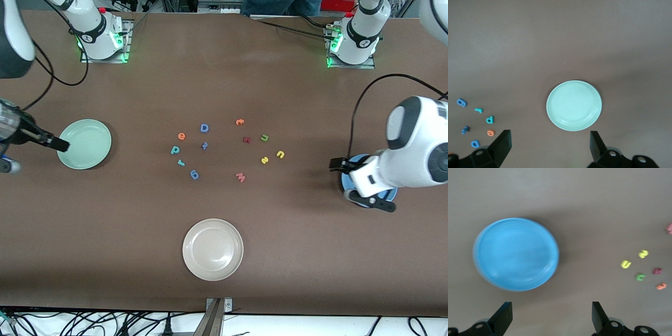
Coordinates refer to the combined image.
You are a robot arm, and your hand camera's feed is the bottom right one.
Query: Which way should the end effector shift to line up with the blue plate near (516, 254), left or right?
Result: Left.
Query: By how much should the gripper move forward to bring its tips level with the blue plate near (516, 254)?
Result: Approx. 0.192m.
